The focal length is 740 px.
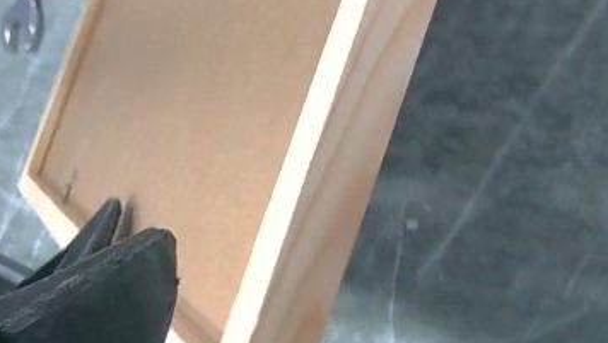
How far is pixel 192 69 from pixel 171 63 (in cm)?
3.2

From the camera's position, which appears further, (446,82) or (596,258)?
(446,82)

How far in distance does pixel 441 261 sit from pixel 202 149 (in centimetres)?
22.0

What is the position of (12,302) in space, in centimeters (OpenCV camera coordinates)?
(-4.0, 1.8, 11.1)

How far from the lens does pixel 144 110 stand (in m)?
0.362

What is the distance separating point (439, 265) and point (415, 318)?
3.8 centimetres

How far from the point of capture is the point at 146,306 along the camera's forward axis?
5.46 inches

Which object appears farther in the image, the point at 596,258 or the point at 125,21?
the point at 125,21

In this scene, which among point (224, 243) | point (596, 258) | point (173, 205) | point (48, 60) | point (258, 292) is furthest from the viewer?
point (48, 60)

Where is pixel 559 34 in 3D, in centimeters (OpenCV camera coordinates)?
(14.7, -7.9, 41.0)

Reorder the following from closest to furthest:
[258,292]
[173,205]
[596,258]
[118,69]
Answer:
1. [258,292]
2. [173,205]
3. [596,258]
4. [118,69]

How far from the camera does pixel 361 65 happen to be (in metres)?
0.186

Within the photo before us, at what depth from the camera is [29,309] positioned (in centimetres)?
10.5

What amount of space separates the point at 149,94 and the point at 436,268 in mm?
203

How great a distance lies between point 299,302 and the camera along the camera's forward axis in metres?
0.192

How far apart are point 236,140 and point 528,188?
22.7 centimetres

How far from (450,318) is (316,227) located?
282 millimetres

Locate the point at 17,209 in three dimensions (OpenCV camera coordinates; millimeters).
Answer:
(-251, 33, 708)

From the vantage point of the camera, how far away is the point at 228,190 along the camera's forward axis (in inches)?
9.76

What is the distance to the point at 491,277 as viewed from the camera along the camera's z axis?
43.2cm

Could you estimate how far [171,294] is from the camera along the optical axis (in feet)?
0.506

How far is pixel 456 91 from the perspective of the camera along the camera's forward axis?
44.9 centimetres
